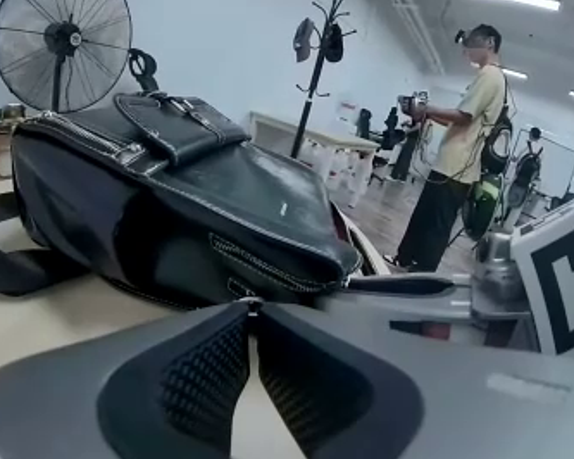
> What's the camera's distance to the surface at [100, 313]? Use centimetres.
17.3 centimetres
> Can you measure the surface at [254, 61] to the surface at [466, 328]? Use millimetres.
2344 millimetres
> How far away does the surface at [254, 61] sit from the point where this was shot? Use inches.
75.5 inches
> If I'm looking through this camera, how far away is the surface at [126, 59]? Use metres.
1.014 metres
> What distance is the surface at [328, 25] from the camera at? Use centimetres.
141.0 centimetres
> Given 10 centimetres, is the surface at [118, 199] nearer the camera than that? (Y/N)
N
